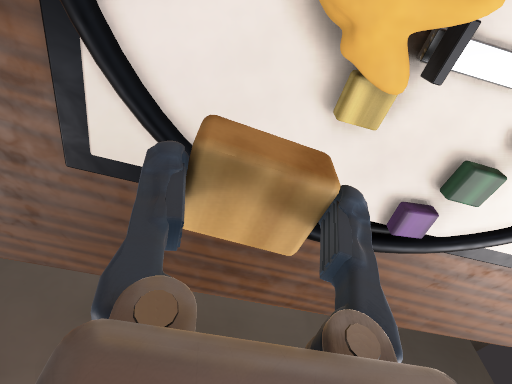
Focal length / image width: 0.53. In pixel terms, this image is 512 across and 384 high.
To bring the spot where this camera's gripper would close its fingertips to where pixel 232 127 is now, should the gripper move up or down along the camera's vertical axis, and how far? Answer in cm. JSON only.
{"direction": "up", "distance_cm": 2.3}

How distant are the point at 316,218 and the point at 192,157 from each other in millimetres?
58

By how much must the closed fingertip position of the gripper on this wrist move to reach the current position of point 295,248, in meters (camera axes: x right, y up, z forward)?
(0.018, -0.030, 0.011)

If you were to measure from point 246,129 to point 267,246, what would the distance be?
0.181 ft

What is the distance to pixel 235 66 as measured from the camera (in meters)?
0.322

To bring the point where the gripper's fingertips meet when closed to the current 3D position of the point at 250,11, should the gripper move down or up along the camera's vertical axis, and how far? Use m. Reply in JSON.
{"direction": "up", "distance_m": 0.184}

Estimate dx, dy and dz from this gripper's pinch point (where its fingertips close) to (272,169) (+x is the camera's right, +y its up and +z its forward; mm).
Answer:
(5, 6, -17)

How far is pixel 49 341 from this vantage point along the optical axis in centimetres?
114.1

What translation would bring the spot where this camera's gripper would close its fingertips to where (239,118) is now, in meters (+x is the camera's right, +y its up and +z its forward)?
(-0.023, 0.092, 0.238)

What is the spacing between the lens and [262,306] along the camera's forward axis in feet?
5.018

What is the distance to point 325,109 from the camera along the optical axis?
0.352 m

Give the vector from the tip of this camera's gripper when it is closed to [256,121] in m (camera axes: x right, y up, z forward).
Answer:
(-0.001, 0.089, 0.241)

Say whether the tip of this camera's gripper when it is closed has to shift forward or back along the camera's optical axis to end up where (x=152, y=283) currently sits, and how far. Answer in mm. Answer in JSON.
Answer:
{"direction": "back", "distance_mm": 58}

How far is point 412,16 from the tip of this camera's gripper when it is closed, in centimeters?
23.0

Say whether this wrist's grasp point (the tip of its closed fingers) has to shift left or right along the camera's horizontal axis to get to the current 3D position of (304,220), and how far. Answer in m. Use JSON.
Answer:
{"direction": "right", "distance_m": 0.020}

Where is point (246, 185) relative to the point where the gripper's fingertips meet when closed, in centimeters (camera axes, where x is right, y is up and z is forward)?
(-0.5, 0.0, -1.3)

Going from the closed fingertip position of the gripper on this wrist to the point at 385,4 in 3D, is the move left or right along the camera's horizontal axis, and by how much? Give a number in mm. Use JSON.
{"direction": "right", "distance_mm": 106}

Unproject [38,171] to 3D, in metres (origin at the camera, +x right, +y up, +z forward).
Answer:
(-0.356, 0.034, 0.456)

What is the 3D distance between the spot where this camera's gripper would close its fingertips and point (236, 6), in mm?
250

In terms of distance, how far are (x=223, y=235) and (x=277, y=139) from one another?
1.96 inches
